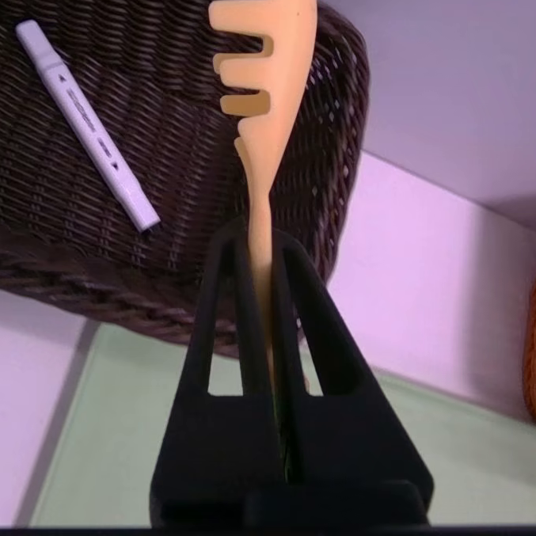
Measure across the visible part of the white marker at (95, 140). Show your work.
Actual span ≈ 14.8 cm
Opposite edges: (22, 21), (150, 228)
Span in the image = √((150 - 22)² + (228 - 21)²) = 243 px
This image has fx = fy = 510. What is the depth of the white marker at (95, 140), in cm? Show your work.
Depth = focal length × actual span / span in the image = 510 × 14.8 / 243 = 31.1 cm
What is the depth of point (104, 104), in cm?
33.5
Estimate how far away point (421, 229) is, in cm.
41.4
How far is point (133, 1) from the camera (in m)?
0.30
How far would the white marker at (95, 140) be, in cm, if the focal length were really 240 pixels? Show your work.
Depth = focal length × actual span / span in the image = 240 × 14.8 / 243 = 14.6 cm
